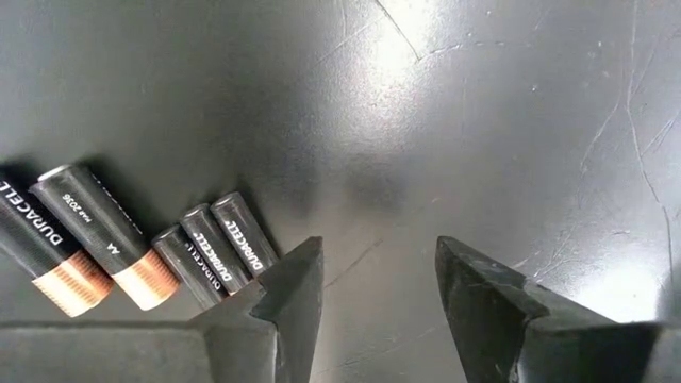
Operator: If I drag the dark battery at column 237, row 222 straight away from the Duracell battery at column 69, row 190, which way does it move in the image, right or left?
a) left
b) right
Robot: b) right
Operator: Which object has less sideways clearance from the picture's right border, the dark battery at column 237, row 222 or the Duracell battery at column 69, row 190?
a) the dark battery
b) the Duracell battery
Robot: a) the dark battery
